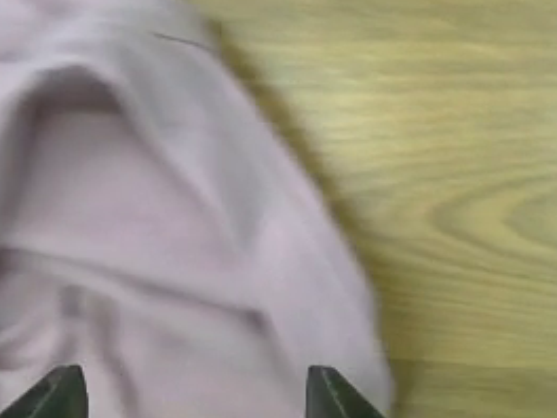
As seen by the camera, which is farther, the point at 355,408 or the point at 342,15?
the point at 342,15

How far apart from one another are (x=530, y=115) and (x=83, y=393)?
158 millimetres

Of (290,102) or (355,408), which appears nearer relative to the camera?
(355,408)

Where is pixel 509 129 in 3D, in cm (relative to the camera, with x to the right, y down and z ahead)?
(6.5, -2.2, 24.3)

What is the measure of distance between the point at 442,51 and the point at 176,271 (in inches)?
4.02

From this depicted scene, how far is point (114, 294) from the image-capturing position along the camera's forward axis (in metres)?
0.265

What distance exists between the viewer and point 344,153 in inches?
10.03

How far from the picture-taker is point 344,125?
25.5 cm

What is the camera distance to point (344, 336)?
0.779ft

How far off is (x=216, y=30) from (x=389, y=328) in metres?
0.107

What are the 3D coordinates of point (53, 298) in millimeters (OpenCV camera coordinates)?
(-77, 31, 278)

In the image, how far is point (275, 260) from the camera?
239mm

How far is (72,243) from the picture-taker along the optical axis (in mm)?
260

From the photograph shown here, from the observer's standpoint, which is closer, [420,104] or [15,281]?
[420,104]

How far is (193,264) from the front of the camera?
0.253 meters

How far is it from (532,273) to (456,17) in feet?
0.251

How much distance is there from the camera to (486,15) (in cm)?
24.5

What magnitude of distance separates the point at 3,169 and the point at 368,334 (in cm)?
11.8

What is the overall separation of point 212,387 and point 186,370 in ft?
0.033

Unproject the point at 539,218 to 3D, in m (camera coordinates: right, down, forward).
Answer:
(0.074, 0.003, 0.240)

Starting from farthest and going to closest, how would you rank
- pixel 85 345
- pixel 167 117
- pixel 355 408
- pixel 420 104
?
pixel 85 345 > pixel 420 104 > pixel 167 117 > pixel 355 408

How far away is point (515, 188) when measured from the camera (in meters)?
0.242

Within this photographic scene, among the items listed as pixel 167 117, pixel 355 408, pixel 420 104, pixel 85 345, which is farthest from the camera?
pixel 85 345
